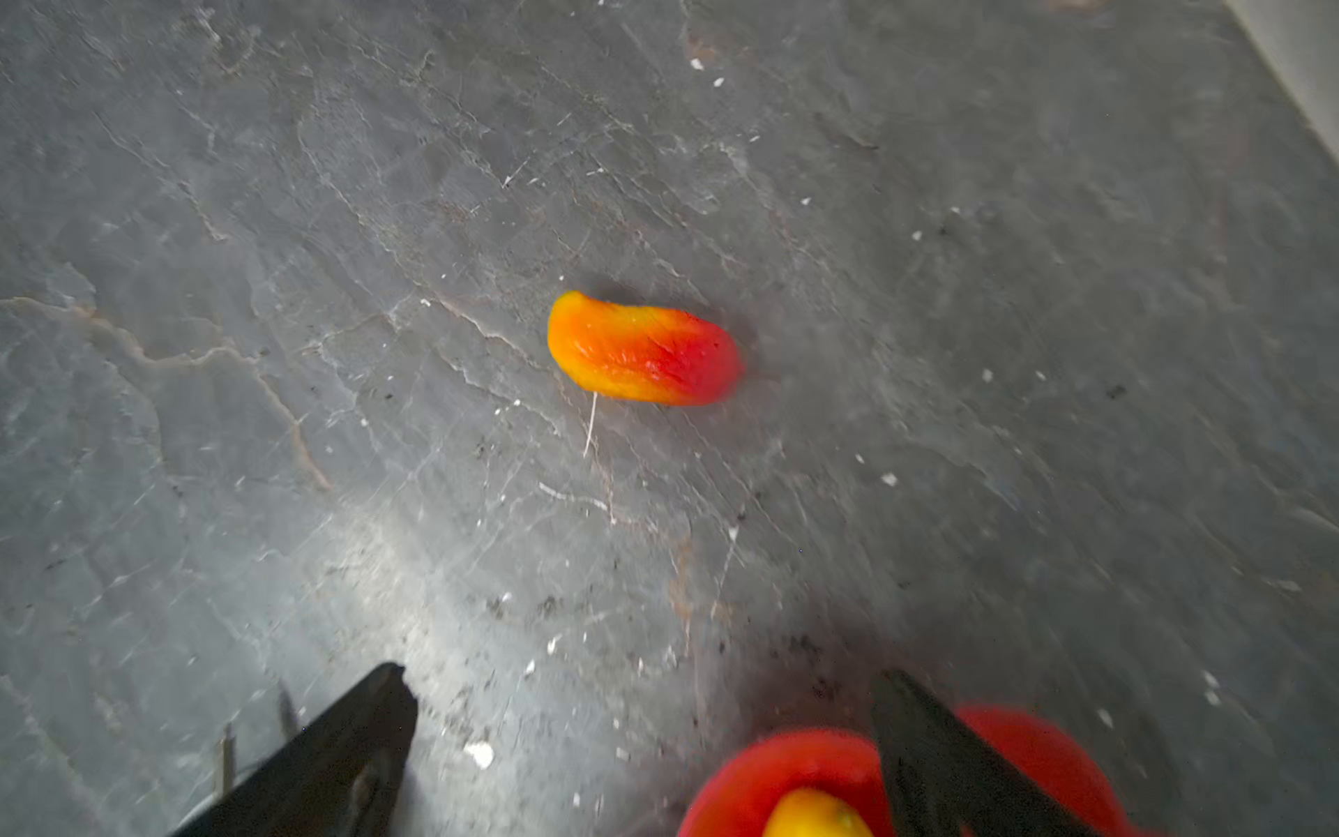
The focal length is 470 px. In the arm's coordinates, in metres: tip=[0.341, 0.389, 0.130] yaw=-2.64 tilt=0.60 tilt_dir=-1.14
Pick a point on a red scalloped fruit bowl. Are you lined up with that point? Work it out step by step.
Red scalloped fruit bowl: at (830, 759)
Where the gripper would land if lowered straight down: (633, 572)
Error right in the picture ≈ 0.074 m
Error up in the picture ≈ -0.061 m
Picture right, in the arm's axes = (cos(yaw), sin(yaw)) = (cos(-2.64), sin(-2.64)) = (-0.877, -0.481)
Picture up, in the arm's axes = (-sin(yaw), cos(yaw)) = (0.481, -0.877)
Move = error right · picture right + error up · picture up = 0.074 · (-0.877, -0.481) + (-0.061) · (0.481, -0.877) = (-0.094, 0.018) m
Target = tip + move = (0.341, 0.389) + (-0.094, 0.018) = (0.247, 0.407) m
Distance to move = √((-0.094)² + 0.018²) = 0.096 m
Lined up (within 0.02 m)? 0.096 ≥ 0.02, so no
